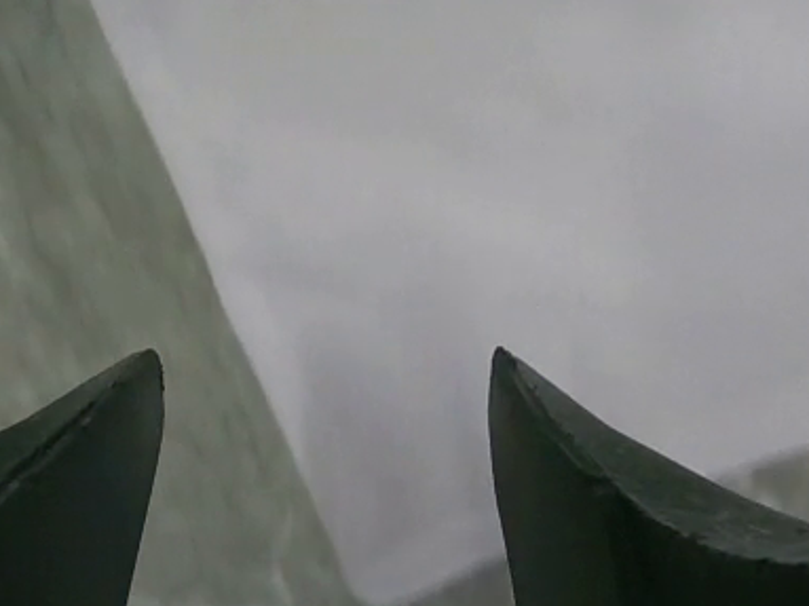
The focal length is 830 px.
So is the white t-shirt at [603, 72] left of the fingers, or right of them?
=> right
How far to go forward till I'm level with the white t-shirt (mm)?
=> 83
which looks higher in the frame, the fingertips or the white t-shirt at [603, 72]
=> the white t-shirt at [603, 72]
